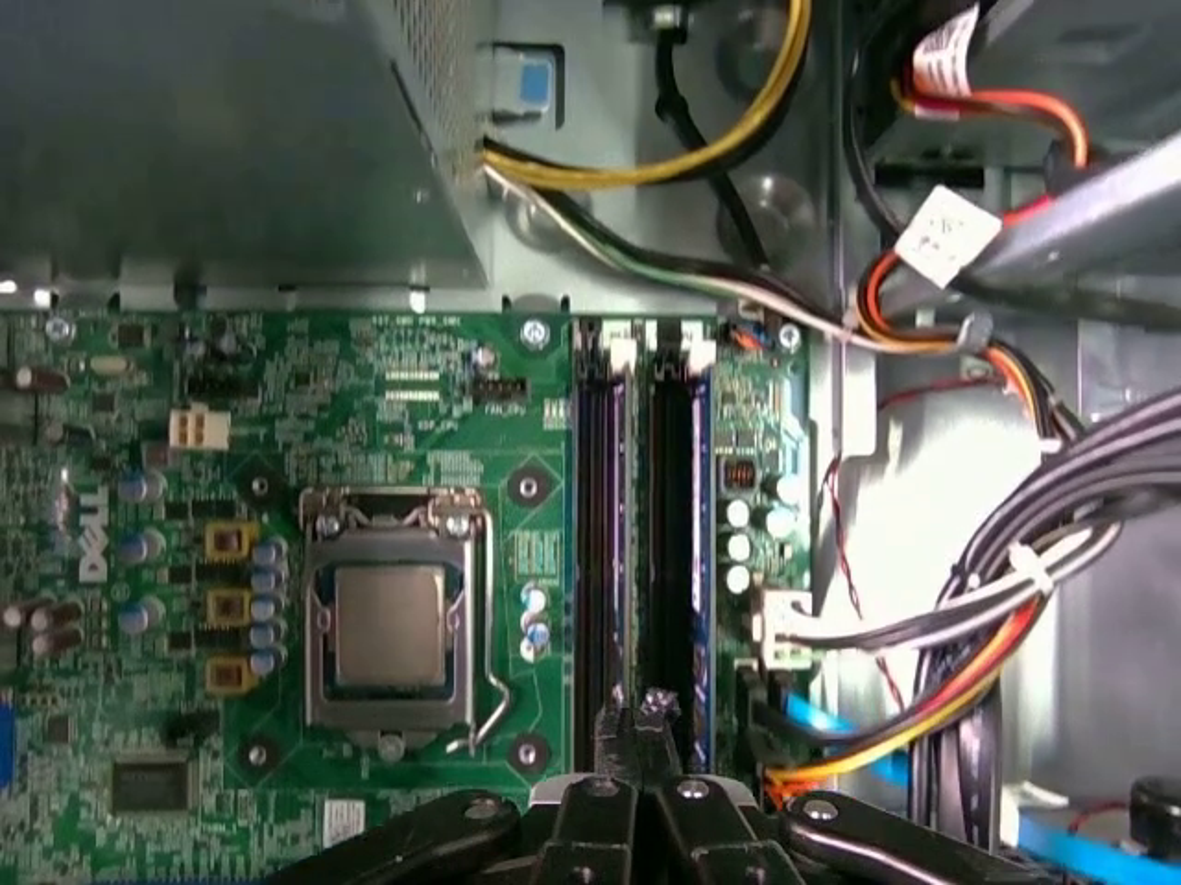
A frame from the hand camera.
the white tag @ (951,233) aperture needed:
13mm.
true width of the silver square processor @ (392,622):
30mm.
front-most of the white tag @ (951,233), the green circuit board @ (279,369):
The white tag.
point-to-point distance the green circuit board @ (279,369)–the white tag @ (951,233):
171mm.
